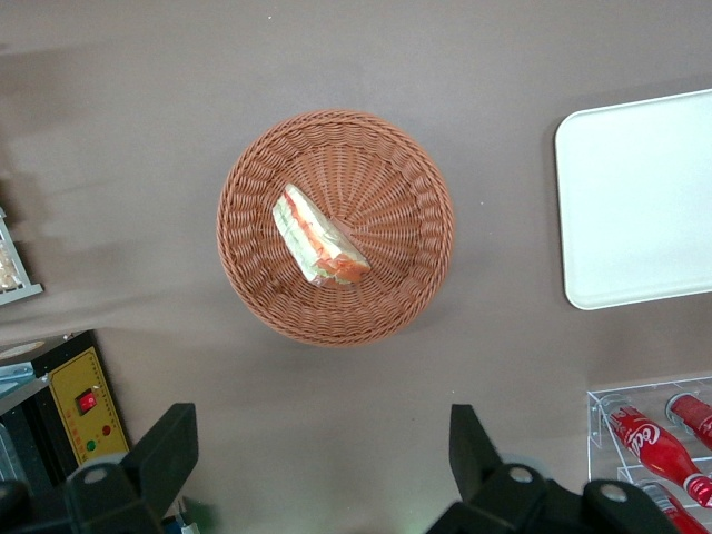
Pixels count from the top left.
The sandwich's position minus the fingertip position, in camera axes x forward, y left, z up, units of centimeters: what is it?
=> 31.9, 3.3, 9.3
